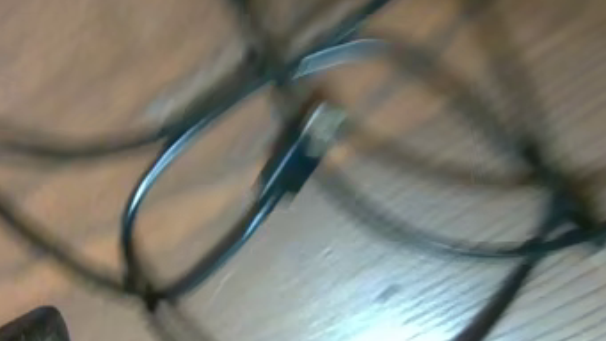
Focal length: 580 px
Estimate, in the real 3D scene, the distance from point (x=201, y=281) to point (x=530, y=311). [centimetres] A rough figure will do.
About 12 centimetres
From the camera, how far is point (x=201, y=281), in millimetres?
About 220 millimetres
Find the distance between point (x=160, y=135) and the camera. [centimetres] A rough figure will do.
About 21 centimetres
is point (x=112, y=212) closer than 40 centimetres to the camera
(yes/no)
Yes
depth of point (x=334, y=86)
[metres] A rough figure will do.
About 0.20 metres
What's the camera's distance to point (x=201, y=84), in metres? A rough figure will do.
About 0.21 metres
